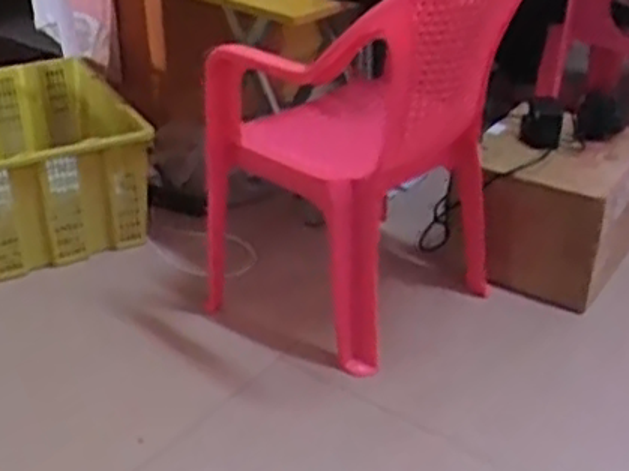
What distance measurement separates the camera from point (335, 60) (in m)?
1.15

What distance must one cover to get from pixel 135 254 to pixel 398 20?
0.76 m

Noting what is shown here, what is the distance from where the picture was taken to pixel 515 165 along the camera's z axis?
138.8 centimetres

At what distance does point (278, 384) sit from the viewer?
1350mm

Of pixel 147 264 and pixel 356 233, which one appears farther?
pixel 147 264

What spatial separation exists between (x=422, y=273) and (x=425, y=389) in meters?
0.23

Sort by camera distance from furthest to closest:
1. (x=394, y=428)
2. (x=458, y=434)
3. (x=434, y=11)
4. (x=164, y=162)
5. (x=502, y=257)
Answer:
(x=164, y=162), (x=458, y=434), (x=502, y=257), (x=394, y=428), (x=434, y=11)

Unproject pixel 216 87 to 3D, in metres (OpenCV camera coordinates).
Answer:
(-0.141, -0.213, 1.287)

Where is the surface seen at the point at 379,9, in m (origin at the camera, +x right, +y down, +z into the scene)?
(0.078, -0.274, 1.081)

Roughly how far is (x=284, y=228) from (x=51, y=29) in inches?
30.57

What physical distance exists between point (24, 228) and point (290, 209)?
0.47m

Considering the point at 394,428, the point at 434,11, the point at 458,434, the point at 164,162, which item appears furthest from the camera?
the point at 164,162

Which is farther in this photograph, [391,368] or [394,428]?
[391,368]

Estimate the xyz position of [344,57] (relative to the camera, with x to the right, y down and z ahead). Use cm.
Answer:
(3.9, -23.1, 115.7)

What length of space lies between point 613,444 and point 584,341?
0.21 meters

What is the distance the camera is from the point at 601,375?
1442mm

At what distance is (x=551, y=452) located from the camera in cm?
155.6

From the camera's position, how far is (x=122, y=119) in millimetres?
1697

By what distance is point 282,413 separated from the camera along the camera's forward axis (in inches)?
51.09

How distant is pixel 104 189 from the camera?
1550 millimetres

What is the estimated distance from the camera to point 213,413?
4.309 ft

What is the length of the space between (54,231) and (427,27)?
812 mm

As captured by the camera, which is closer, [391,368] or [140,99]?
[391,368]
